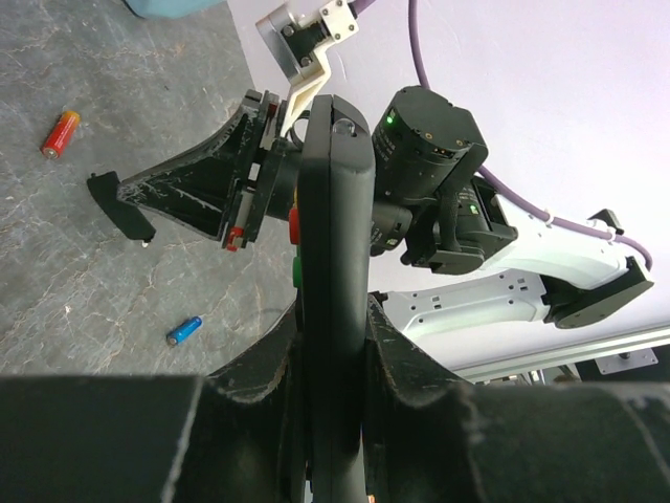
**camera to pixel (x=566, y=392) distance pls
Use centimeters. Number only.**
3.4

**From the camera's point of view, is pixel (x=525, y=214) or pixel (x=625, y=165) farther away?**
pixel (x=625, y=165)

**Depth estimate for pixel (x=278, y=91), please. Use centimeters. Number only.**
77.9

